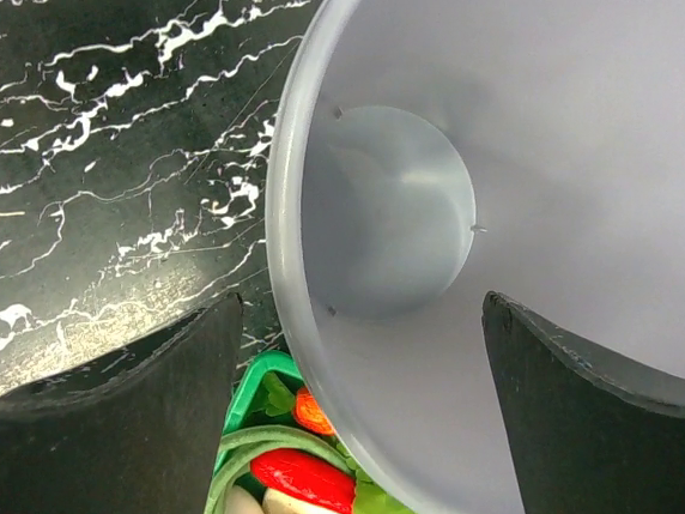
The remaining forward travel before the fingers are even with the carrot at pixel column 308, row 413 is 51 mm.
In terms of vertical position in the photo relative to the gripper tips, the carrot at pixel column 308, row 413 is further down.
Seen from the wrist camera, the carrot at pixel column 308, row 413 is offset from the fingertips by 46 mm to the left.
